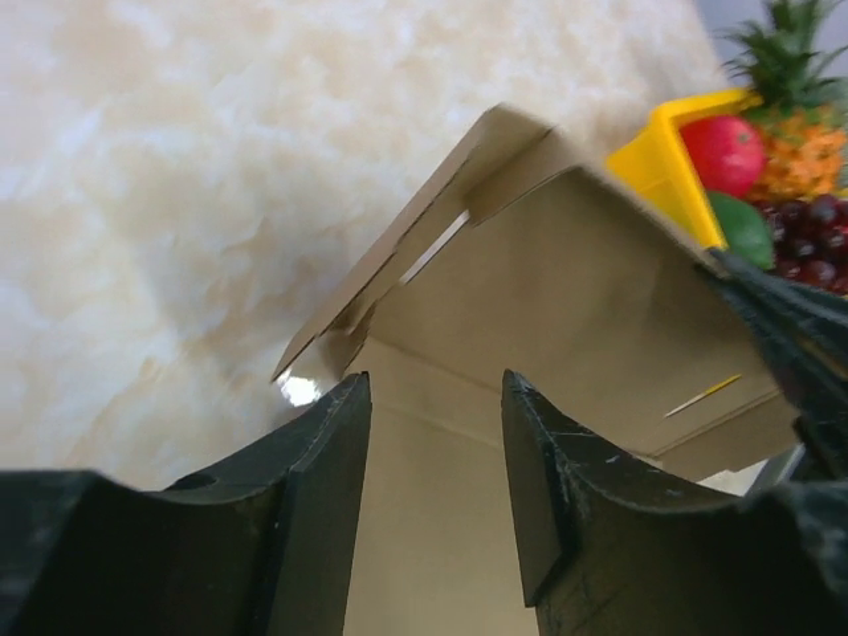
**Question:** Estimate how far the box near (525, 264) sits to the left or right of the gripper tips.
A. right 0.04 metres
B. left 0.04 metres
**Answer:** A

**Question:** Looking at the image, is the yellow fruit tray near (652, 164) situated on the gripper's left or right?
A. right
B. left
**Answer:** A

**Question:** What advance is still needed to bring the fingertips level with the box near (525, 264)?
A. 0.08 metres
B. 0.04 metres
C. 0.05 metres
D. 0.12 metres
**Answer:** A

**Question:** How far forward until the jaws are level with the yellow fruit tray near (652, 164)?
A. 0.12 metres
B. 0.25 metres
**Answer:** B

